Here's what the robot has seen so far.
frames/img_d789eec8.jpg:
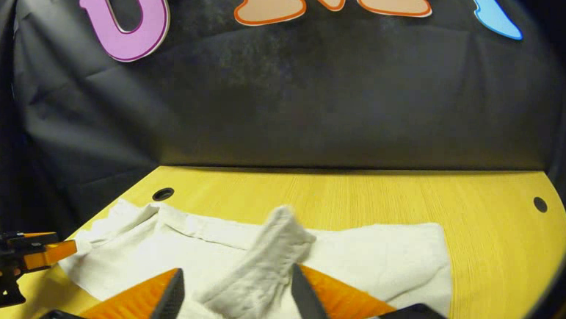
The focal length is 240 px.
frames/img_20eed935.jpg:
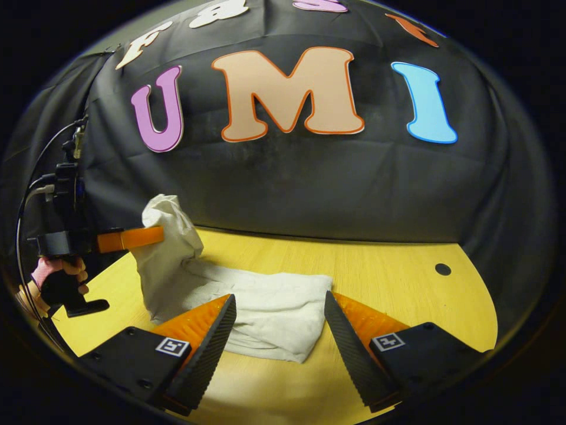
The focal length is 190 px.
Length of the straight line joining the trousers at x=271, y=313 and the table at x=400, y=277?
About 32.0 centimetres, straight-line.
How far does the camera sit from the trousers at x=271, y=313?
The depth is 30.3 centimetres.
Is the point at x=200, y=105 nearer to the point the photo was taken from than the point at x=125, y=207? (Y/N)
Y
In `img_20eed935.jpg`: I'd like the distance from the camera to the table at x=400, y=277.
I'd say 37.2 centimetres.
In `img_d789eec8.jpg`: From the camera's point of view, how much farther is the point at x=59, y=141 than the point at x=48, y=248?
The gap is 33.5 centimetres.
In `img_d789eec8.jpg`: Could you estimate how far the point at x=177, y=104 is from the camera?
It's roughly 45.8 centimetres from the lens.
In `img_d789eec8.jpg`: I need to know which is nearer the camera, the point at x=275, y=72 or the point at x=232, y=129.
The point at x=275, y=72 sits closer.
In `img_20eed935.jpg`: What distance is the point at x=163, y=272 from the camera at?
The depth is 31.8 centimetres.
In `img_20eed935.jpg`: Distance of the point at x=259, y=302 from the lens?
It's 32.5 centimetres away.
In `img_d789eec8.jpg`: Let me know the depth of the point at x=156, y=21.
Approximately 34.6 centimetres.
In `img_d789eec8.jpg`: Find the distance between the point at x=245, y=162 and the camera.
Approximately 51.7 centimetres.
